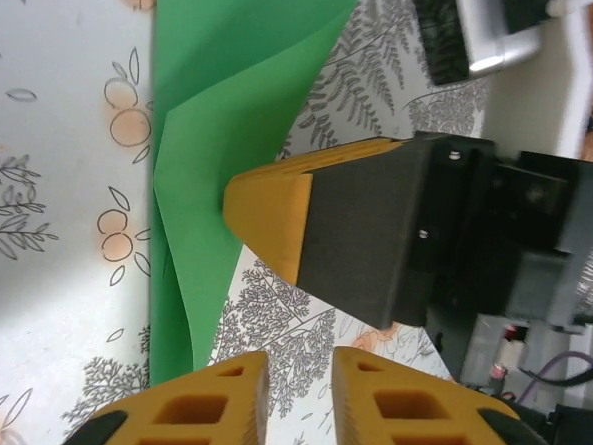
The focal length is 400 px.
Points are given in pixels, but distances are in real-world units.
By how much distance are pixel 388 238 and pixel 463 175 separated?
30 millimetres

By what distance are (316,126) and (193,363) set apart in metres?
0.11

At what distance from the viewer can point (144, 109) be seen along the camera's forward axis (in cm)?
12.2

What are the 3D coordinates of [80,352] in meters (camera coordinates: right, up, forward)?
(-0.065, -0.039, 0.117)

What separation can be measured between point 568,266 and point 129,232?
12.3 cm

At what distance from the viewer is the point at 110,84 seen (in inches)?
4.46

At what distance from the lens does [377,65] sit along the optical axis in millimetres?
209

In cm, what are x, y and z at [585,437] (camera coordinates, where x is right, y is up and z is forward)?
(23.9, -17.8, 32.6)

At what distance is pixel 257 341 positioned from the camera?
0.17 m

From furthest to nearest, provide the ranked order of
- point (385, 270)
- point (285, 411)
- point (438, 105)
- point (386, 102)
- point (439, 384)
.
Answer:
point (438, 105) → point (386, 102) → point (285, 411) → point (385, 270) → point (439, 384)

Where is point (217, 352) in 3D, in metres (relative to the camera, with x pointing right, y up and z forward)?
(-0.031, -0.052, 0.156)

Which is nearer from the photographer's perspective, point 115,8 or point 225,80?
point 115,8

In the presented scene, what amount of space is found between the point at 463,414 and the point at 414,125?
0.696ft

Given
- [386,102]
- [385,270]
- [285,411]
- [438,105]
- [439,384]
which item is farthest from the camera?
[438,105]

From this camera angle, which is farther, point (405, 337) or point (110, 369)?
point (405, 337)

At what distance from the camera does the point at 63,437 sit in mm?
117

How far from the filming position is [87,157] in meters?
0.11

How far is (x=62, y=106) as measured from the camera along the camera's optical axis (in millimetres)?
105

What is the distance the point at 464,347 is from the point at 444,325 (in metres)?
0.01

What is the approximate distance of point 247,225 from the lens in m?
0.13

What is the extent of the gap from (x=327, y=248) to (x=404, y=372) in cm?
4.9

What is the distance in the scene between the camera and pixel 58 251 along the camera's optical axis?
109 mm

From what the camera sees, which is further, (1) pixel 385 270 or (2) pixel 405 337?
(2) pixel 405 337
